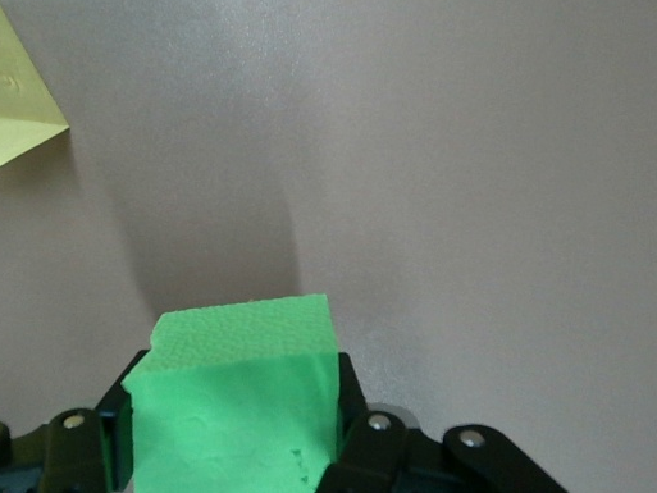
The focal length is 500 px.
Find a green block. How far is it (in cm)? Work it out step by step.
Pixel: (233, 389)
Edge pixels: (133, 419), (337, 398)
Span in pixels = √((337 - 133)² + (419 - 398)²) = 205 px
Physical span ≈ 5.2 cm
Distance = focal length · physical span / span in pixels = 500 · 5.2 / 205 = 12.7 cm
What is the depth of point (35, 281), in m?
0.223
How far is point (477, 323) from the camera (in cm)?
22.9
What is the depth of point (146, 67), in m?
0.214
